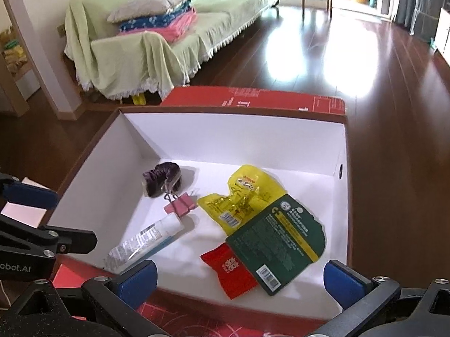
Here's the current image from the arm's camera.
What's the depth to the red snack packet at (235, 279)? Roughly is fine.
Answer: Around 0.31 metres.
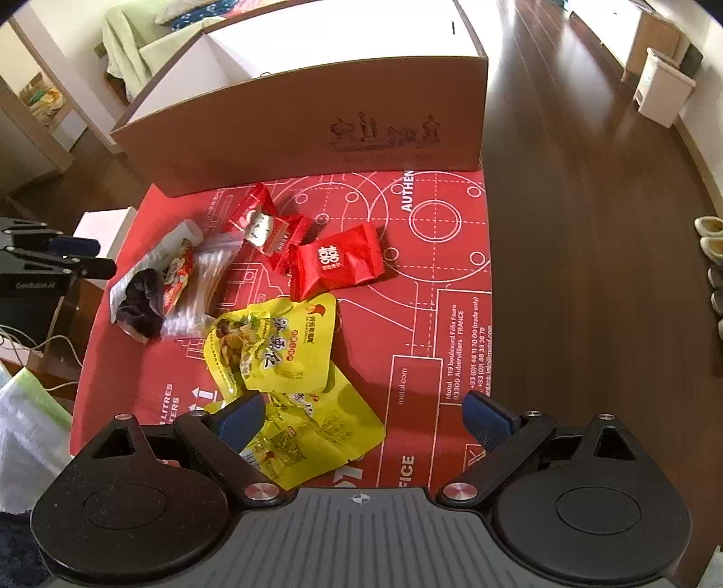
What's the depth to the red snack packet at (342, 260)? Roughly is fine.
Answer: Around 0.24 metres.
